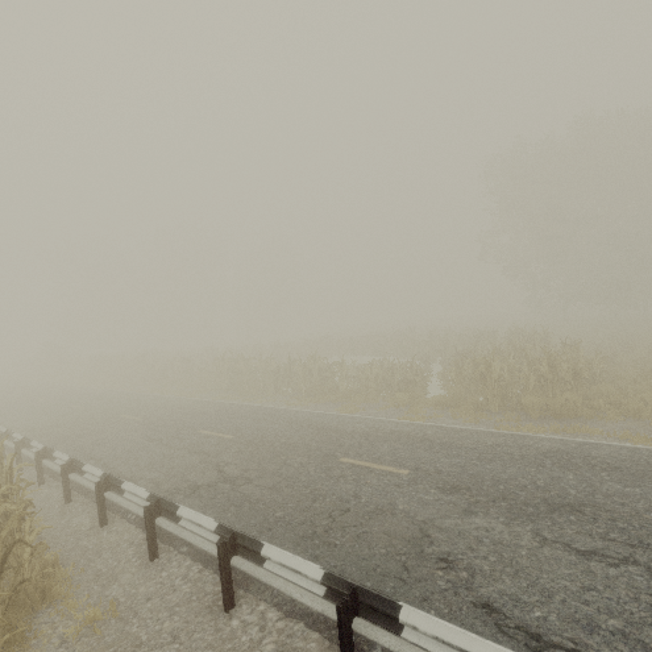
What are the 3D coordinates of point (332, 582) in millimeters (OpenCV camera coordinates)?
(68, 2672, 4389)

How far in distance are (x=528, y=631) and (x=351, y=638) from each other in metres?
1.83

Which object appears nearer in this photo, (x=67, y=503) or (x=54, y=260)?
(x=67, y=503)

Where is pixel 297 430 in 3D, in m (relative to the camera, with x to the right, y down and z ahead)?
(-0.85, 3.07, 12.40)

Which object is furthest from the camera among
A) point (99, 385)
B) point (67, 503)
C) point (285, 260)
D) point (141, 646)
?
point (285, 260)

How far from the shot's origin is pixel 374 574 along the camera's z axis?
544 centimetres

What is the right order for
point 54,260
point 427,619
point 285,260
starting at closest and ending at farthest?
point 427,619 → point 54,260 → point 285,260

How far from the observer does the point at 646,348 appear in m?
21.2

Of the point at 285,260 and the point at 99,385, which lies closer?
the point at 99,385

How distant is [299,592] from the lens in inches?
210

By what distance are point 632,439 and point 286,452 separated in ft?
25.8

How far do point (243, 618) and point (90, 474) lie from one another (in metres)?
5.63

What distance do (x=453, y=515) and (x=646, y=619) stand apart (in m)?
2.65

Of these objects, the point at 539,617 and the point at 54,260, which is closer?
the point at 539,617

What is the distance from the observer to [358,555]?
5.89 m

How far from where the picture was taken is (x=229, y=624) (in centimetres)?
510

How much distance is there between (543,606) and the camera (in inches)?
179

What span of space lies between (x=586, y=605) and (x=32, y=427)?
19343 mm
